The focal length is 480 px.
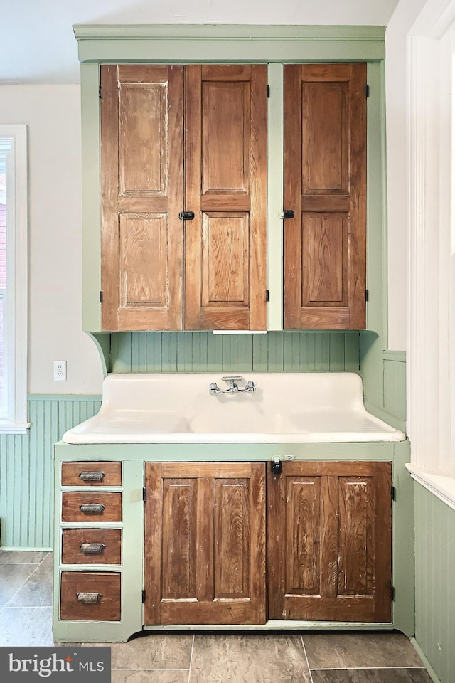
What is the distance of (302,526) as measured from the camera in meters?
1.92

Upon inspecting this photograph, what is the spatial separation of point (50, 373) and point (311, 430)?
1454 millimetres

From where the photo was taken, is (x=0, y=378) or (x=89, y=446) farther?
(x=0, y=378)

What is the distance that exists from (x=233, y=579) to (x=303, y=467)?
522mm

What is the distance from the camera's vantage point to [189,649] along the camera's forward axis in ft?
6.07

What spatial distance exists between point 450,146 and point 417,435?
109 centimetres

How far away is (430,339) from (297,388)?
0.79 m

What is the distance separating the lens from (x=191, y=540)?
1.91 m

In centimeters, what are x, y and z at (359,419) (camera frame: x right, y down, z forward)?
(64, 38, 234)

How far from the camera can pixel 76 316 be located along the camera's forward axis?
2662 millimetres

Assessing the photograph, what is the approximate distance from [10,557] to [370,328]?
221 centimetres

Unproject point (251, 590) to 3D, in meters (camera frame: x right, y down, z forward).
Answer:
(0.09, 0.99, 1.91)

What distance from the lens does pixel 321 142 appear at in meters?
2.18

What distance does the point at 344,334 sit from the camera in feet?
8.30

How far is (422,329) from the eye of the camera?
186 cm

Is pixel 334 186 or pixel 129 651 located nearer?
pixel 129 651

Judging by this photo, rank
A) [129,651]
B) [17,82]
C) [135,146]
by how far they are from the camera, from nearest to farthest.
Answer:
[129,651]
[135,146]
[17,82]

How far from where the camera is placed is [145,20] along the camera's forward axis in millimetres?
2094

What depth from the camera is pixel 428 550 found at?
177 centimetres

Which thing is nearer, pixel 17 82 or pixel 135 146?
pixel 135 146

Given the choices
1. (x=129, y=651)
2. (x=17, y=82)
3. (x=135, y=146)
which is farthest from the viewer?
(x=17, y=82)

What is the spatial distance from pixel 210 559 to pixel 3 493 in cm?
140

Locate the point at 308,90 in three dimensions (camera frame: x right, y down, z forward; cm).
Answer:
(37, -113, 218)
